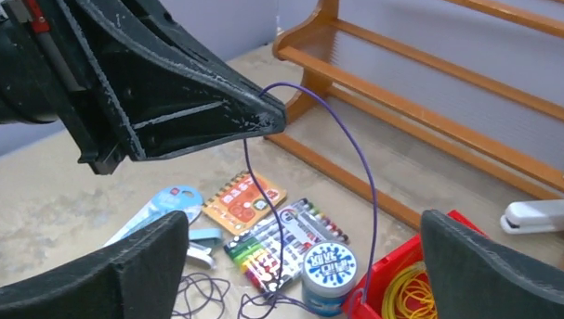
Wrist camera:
Which one is closer up, pixel (x=22, y=301) or pixel (x=87, y=169)? Answer: pixel (x=22, y=301)
How far from the camera would you say pixel (x=509, y=119) is in centimeters? Answer: 53.4 centimetres
Relative to the camera, is pixel (x=75, y=178) farther off than pixel (x=85, y=17)? Write 1 for yes and 0 for no. Answer: 1
Work out how far pixel (x=309, y=125) is from the camera's viewpoint. [centimeters] Answer: 72.9 centimetres
Could you work out the distance between pixel (x=231, y=149) and pixel (x=75, y=178) in centimeters? Answer: 24.7 centimetres
Give me the depth of pixel (x=231, y=149). [centimeters] Answer: 69.0 centimetres
